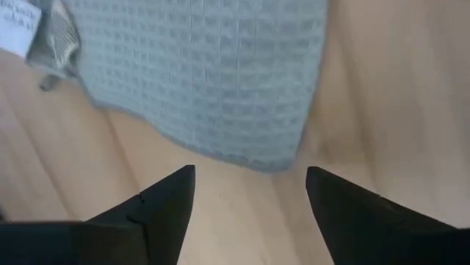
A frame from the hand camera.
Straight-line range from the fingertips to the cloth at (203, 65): 61 millimetres.
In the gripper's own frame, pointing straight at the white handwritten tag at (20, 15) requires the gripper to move up.
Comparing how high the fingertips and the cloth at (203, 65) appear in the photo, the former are lower.
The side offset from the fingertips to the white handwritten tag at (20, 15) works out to 158 millimetres to the left.
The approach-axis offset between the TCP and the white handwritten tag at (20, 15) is 86 millimetres.
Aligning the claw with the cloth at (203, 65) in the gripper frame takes 26 millimetres to the left and 46 millimetres up.
